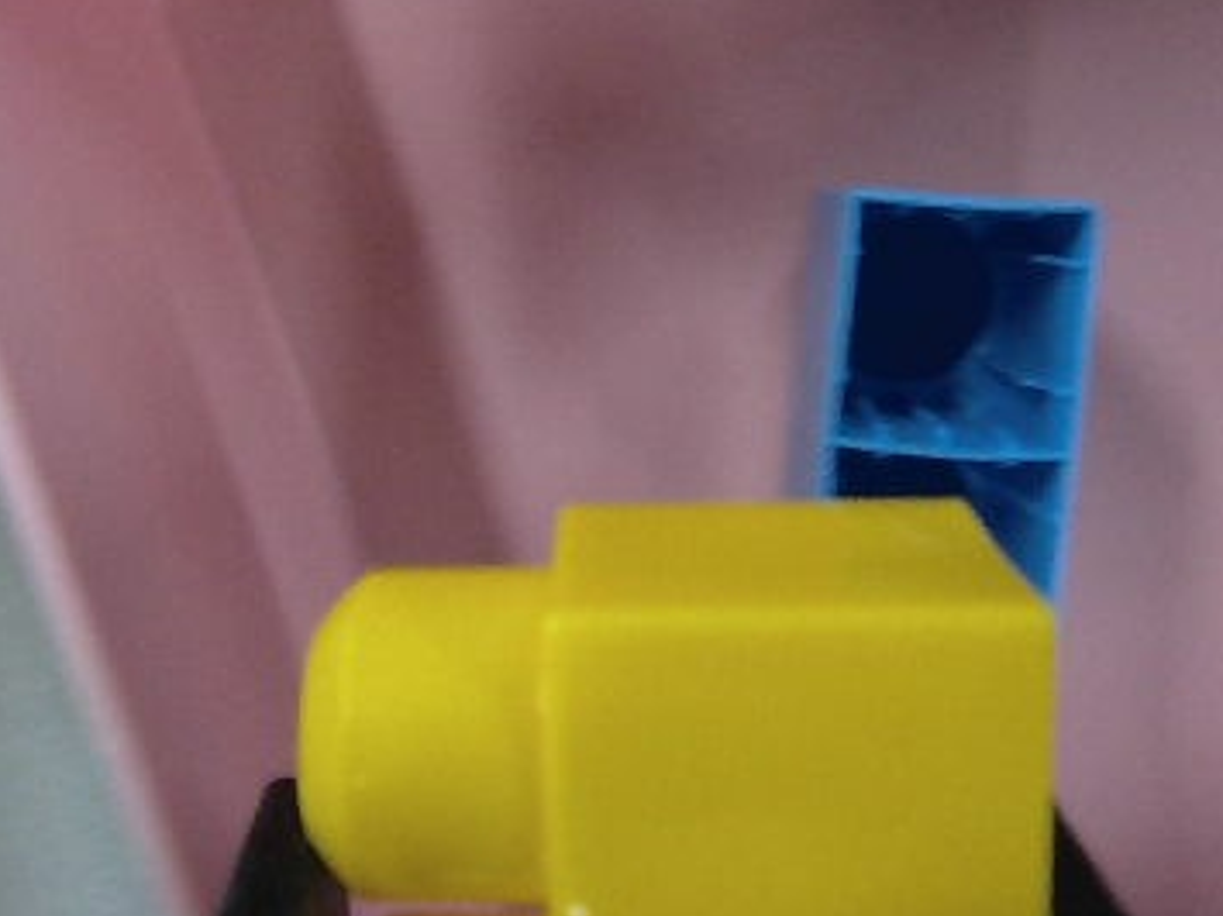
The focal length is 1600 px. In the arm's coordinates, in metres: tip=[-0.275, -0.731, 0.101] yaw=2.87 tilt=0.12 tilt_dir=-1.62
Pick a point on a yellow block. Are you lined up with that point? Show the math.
Yellow block: pixel (752, 755)
Spot straight below the gripper: (663, 834)
Gap right in the image ≈ 0.006 m
Gap up in the image ≈ 0.018 m
Image right, in the arm's axes = (cos(yaw), sin(yaw)) = (cos(2.87), sin(2.87)) = (-0.963, 0.268)
Image up, in the arm's axes = (-sin(yaw), cos(yaw)) = (-0.268, -0.963)
Move = gap right × image right + gap up × image up = 0.006 × (-0.963, 0.268) + 0.018 × (-0.268, -0.963) = (-0.011, -0.016) m
New position = tip + move = (-0.275, -0.731) + (-0.011, -0.016) = (-0.286, -0.747) m
Distance to move = √((-0.011)² + (-0.016)²) = 0.019 m
Lined up (within 0.02 m)? 0.019 < 0.02, so yes
